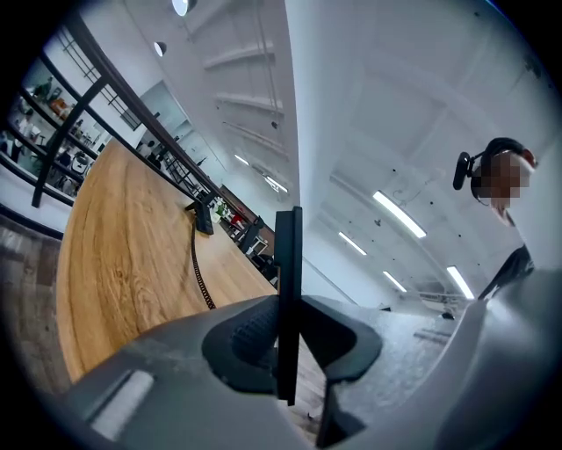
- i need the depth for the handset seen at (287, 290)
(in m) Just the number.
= 0.10
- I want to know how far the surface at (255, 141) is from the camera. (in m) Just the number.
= 4.66
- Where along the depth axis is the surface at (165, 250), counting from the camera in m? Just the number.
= 0.30
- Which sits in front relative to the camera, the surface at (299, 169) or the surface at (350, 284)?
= surface at (299, 169)
